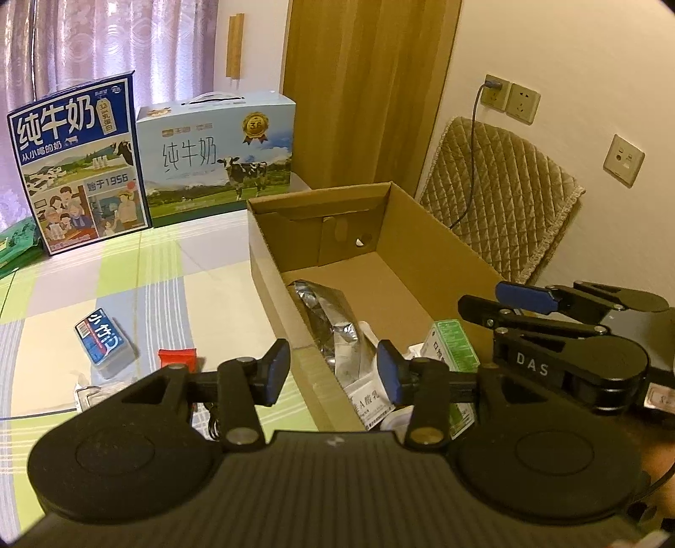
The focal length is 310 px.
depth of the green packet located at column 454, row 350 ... 11.1 inches
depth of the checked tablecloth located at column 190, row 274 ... 16.9 inches
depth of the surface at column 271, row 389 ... 3.9 inches
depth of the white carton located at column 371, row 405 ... 9.8 inches
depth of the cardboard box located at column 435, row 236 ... 15.0 inches
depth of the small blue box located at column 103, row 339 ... 11.3 inches
